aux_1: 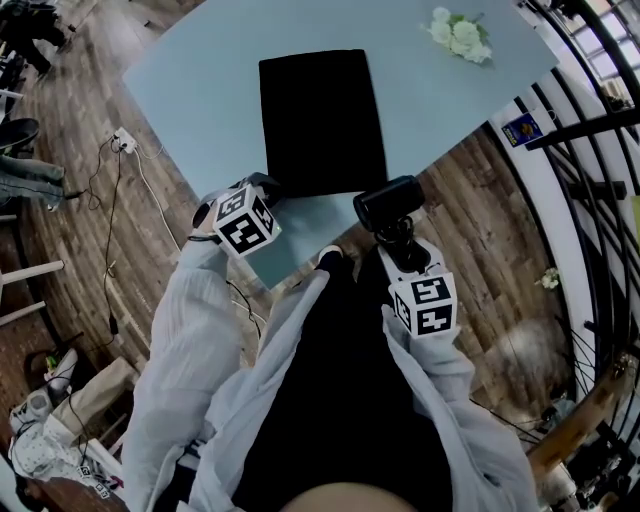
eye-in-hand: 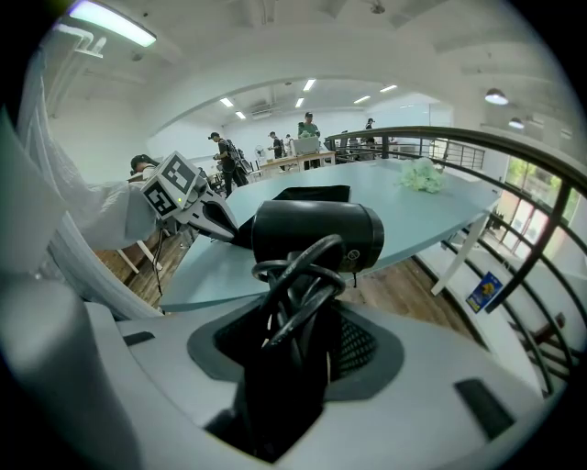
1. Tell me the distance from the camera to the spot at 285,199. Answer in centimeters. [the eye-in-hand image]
Roughly 42.6 cm.
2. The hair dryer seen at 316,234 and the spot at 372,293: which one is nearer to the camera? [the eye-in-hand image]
The hair dryer seen at 316,234.
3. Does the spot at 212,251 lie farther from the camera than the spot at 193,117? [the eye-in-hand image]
No.
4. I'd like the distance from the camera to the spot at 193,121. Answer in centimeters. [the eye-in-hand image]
Roughly 320.1 cm.
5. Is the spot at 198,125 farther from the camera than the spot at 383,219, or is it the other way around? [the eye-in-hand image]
The spot at 198,125.
